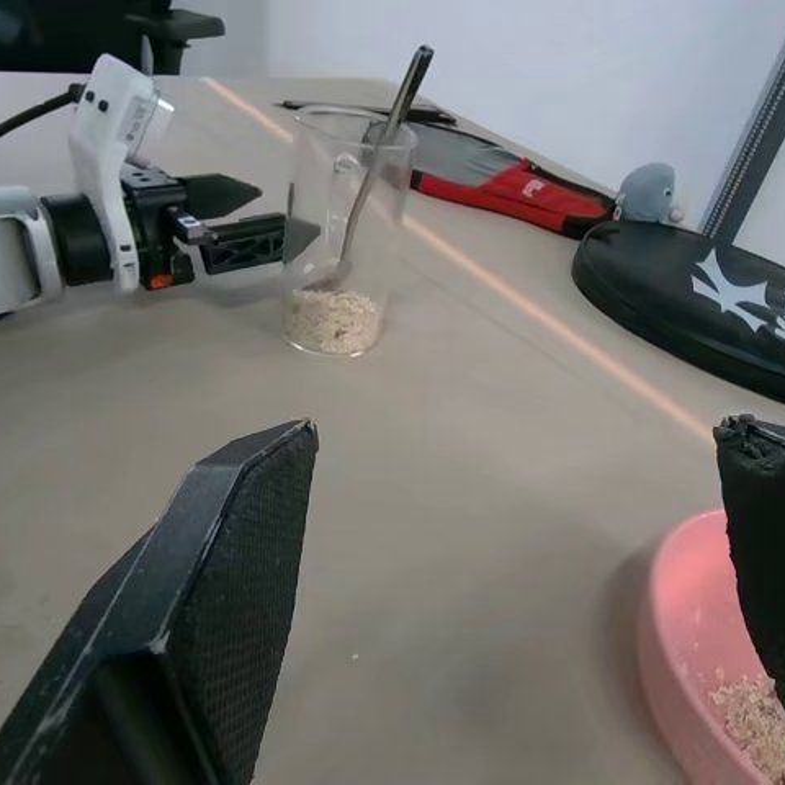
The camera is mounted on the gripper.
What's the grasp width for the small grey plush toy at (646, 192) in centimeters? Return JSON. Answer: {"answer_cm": 5.3}
